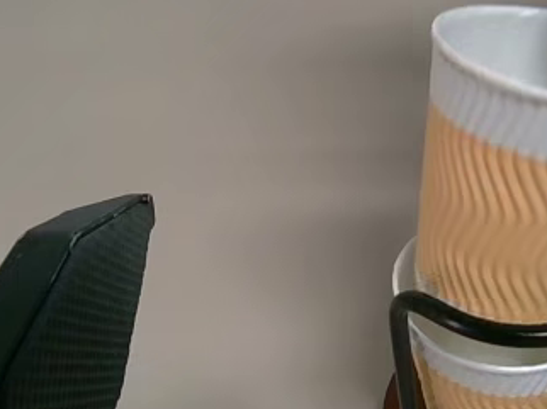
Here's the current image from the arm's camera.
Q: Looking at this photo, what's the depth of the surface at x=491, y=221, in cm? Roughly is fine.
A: around 18 centimeters
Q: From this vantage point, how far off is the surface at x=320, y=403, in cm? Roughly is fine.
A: around 30 centimeters
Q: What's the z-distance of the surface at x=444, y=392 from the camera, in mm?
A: around 222 millimeters
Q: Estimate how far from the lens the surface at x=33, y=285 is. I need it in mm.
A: around 71 millimeters
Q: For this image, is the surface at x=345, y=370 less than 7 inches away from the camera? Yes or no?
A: no
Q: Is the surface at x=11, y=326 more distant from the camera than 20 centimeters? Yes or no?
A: no
